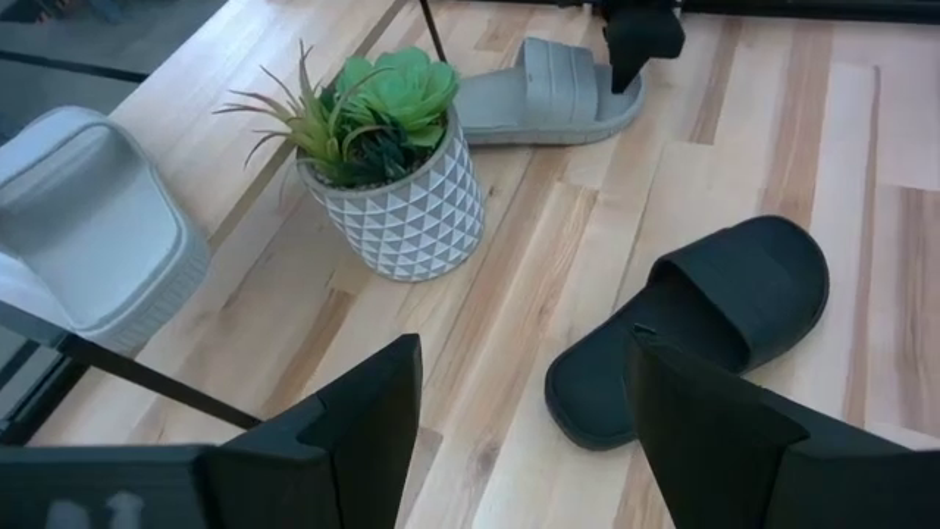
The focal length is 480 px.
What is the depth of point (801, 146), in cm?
43.8
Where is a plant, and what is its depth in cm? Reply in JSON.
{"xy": [389, 160], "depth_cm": 31.9}
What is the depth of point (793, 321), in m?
0.316
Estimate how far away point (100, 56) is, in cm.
259.7
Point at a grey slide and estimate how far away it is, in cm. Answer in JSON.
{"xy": [545, 94], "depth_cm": 45.6}
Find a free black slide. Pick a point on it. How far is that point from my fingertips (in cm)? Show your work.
Where the fingertips would meet: at (519, 352), depth ≈ 11.0 cm
Free black slide: at (691, 332), depth ≈ 32.8 cm
Ahead = object depth − fingertip depth = 32.8 − 11.0 = 21.8 cm
Right of the fingertips ≈ 13.9 cm
Down from the fingertips ≈ 2.5 cm
Distance = √(ahead² + right² + down²) = √(21.8² + 13.9² + 2.5²) = 26.0 cm
